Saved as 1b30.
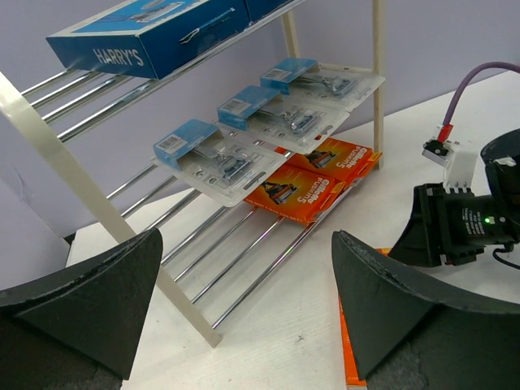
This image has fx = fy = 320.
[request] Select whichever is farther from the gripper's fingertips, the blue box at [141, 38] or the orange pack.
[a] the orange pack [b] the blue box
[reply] a
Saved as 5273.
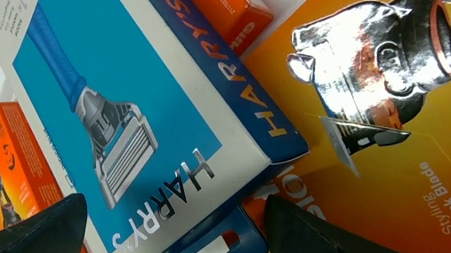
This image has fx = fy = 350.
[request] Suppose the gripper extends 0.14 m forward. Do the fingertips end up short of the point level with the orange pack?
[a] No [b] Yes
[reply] a
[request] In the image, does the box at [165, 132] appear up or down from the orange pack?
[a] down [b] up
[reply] b
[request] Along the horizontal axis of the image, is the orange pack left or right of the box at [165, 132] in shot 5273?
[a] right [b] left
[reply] b
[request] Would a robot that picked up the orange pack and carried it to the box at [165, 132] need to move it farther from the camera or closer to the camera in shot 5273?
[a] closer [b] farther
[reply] a
